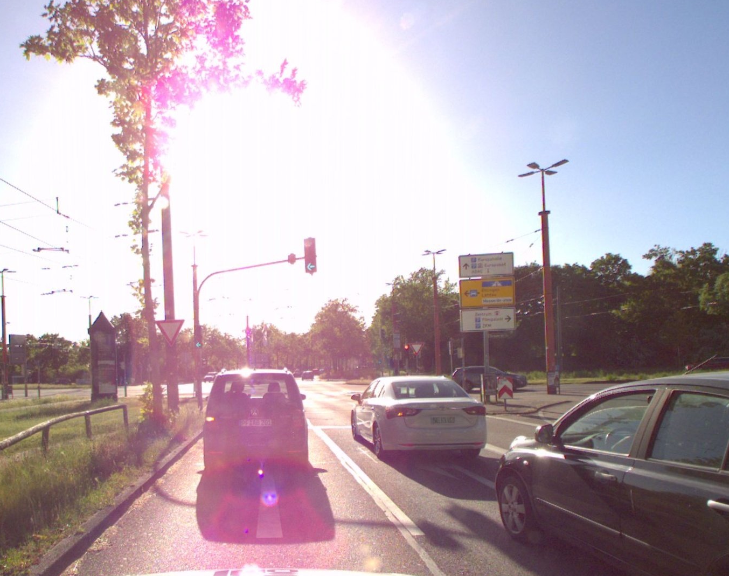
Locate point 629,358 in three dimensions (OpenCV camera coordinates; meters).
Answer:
(29.71, 8.62, 68.93)

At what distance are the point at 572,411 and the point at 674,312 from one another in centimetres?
7542

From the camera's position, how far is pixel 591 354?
7111cm

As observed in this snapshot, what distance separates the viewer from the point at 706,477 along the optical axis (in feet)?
10.4

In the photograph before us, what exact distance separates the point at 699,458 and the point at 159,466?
6.40m

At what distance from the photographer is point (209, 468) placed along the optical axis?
7.71m

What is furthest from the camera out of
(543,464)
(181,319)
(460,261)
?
(460,261)

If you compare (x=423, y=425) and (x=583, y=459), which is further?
(x=423, y=425)

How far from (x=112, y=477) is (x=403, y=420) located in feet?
15.4

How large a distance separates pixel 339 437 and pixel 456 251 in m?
14.1

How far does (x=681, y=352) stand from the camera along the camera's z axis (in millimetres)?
69282

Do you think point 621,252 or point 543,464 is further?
point 621,252

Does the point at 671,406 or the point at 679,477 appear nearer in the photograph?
the point at 679,477

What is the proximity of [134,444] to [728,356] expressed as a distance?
62.7 meters

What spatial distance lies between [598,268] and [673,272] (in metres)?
7.58

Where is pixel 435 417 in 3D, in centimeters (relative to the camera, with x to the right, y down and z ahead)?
(109, 211, 880)

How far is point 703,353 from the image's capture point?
2641 inches

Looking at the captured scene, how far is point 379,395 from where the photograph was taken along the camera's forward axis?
9.93 metres

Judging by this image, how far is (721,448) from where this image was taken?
359cm

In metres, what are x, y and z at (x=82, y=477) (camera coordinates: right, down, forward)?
(-3.71, 2.42, 6.03)

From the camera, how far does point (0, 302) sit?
44919mm

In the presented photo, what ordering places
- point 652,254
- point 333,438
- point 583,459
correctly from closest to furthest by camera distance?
point 583,459
point 333,438
point 652,254

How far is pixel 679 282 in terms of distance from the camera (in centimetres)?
7097
